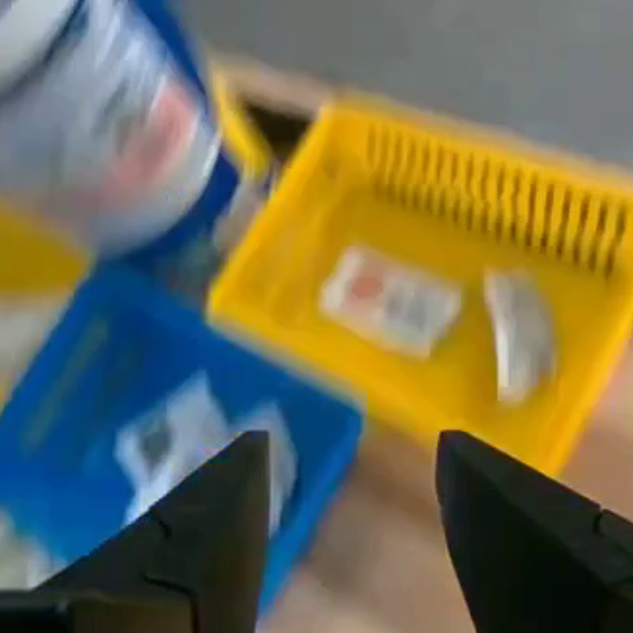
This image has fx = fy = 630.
From the hand's current position, the blue bin at 128,345 is to the left.
The Euclidean distance from the gripper fingertips to the yellow plastic bin at 459,202 is 20 cm.
